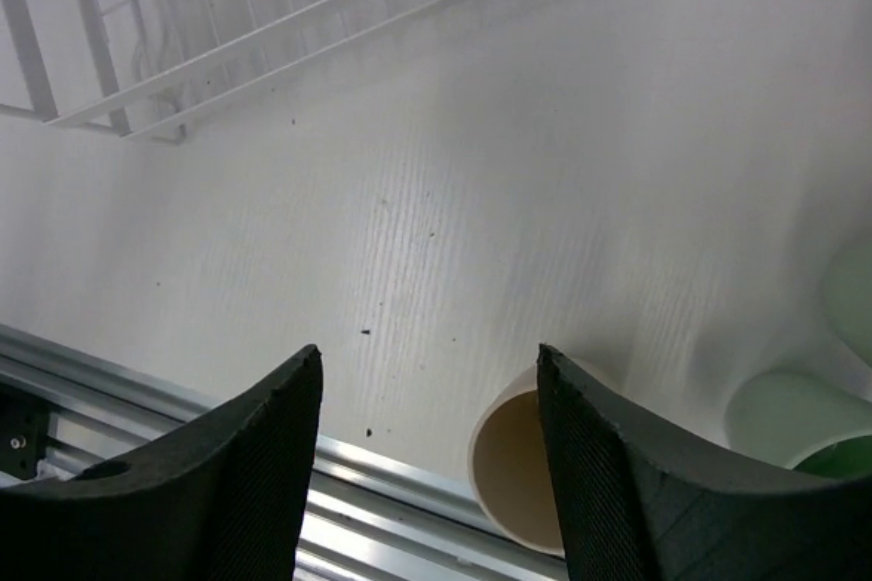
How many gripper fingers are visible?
Two
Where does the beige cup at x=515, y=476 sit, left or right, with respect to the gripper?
right
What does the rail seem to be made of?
Silvery metal, likely aluminium
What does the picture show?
A gripper's two dark fingers are over a pale surface with a beige cup, green cups, a white rack and a metal rail along the edge.
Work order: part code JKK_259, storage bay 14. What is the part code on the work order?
The part code is JKK_259.
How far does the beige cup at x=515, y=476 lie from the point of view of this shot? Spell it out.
twenty-nine centimetres
